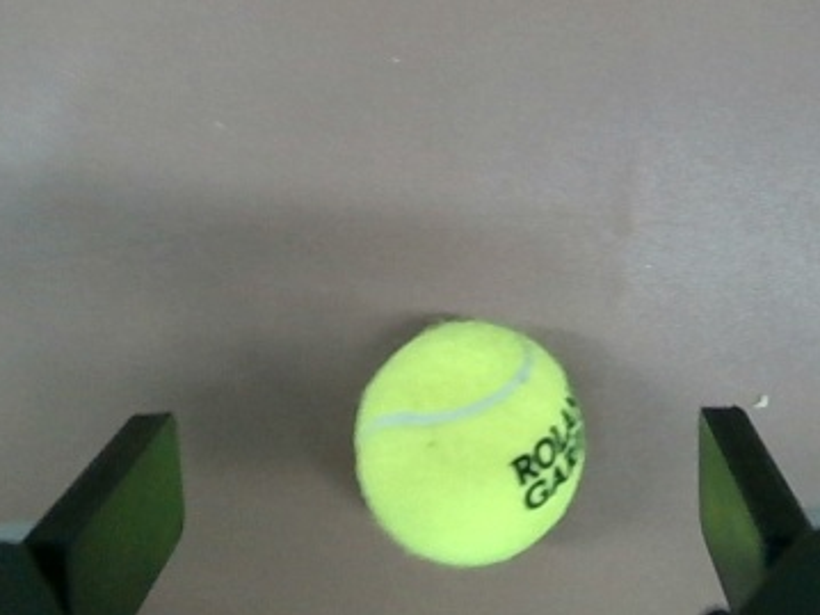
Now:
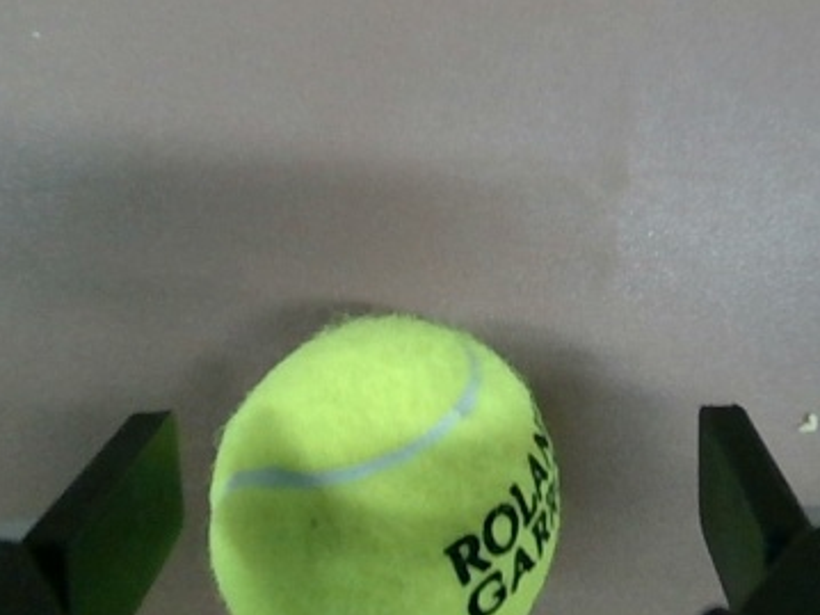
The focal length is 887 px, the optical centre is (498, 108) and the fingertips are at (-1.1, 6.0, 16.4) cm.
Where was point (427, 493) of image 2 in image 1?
[499, 428]
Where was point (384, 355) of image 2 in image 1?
[470, 344]
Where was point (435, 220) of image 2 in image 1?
[496, 256]
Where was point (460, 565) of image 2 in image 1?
[519, 473]
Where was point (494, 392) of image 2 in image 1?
[540, 368]
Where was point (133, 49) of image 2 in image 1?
[285, 135]
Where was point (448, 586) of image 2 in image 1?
[512, 485]
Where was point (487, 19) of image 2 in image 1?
[533, 113]
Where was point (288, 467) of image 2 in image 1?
[411, 411]
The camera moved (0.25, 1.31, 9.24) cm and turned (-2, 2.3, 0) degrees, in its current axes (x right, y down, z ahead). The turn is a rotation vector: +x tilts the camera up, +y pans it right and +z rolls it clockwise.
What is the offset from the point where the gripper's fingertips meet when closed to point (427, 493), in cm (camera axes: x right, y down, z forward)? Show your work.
In image 1: (499, 428)
Lens distortion: small
Without the rotation = (499, 428) rotated by (2, -2.3, 0) degrees = (464, 394)
Disparity in y = 394 - 493 = -99 px
Pixels from centre = 394 - 108 = 286 px
Depth = (focal length * move down - pixels from centre * move ahead) / disparity = (887 * 1.31 - 286 * 9.24) / (-99) = (1161.97 - 2642.64) / (-99) = -1480.67 / (-99) = 15.0 cm
Right of the camera = (x - centre x) * depth / focal length = (427 - 498) * 15.0 / 887 = -1.2 cm
Down from the camera = (y - centre y) * depth / focal length = (493 - 108) * 15.0 / 887 = 6.5 cm
From the fingertips = (right, down, depth) - fingertips = (-1.2, 6.5, 15.0) - (-1.1, 6.0, 16.4) = (-0.1, 0.5, -1.4) cm
Would the fingertips close on that exact spot? yes
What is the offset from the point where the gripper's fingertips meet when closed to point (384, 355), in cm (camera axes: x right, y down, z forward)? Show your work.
In image 1: (470, 344)
Lens distortion: small
Without the rotation = (470, 344) rotated by (2, -2.3, 0) degrees = (435, 312)
Disparity in x = 435 - 384 = 51 px
Pixels from centre = 435 - 498 = -63 px
Depth = (focal length * move right - pixels from centre * move ahead) / disparity = (887 * 0.25 - (-63) * 9.24) / 51 = (221.75 - (-582.12)) / 51 = 803.87 / 51 = 15.8 cm
Right of the camera = (x - centre x) * depth / focal length = (384 - 498) * 15.8 / 887 = -2.0 cm
Down from the camera = (y - centre y) * depth / focal length = (355 - 108) * 15.8 / 887 = 4.4 cm
From the fingertips = (right, down, depth) - fingertips = (-2.0, 4.4, 15.8) - (-1.1, 6.0, 16.4) = (-0.9, -1.6, -0.6) cm
Would the fingertips close on that exact spot? maybe
